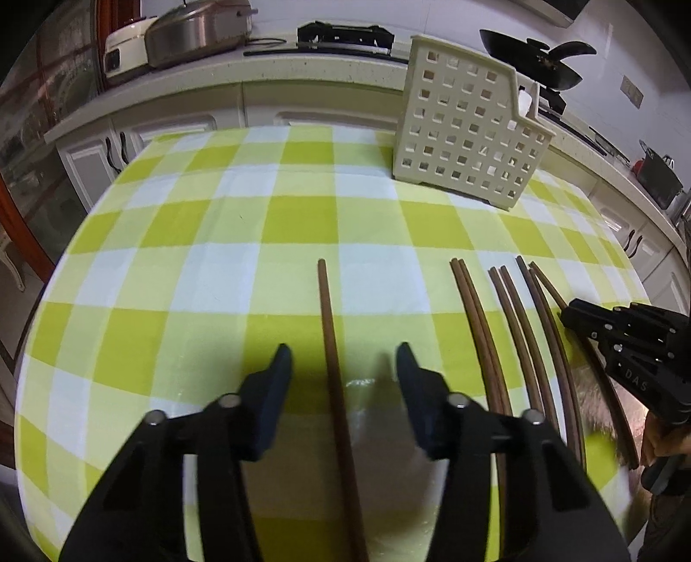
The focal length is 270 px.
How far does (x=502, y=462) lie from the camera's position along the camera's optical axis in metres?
0.107

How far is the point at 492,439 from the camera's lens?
0.063 metres

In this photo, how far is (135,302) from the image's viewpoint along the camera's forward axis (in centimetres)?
14.5

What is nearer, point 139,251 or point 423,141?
point 139,251

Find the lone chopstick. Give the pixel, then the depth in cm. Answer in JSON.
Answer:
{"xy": [327, 311], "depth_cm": 15.8}

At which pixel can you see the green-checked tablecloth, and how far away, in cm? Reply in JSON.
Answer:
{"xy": [302, 216], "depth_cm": 20.6}

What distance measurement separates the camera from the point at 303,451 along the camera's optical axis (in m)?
0.111

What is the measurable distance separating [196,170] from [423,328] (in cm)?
27.3

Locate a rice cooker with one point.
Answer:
(127, 53)

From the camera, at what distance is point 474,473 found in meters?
0.047

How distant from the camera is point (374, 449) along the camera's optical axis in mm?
114

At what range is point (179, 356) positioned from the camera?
130 mm

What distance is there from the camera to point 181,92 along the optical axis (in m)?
0.332

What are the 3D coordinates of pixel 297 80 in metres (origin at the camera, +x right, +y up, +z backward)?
(-0.074, 0.325, -0.326)

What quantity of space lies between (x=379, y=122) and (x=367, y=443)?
0.443 meters

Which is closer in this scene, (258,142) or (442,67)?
(442,67)

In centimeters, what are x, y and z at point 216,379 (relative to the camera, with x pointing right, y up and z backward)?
(-7.0, -5.2, -12.6)

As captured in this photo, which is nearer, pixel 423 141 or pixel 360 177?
pixel 423 141

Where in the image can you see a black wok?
[539, 60]

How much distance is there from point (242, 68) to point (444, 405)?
1.578 ft

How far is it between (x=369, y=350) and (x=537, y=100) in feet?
1.010
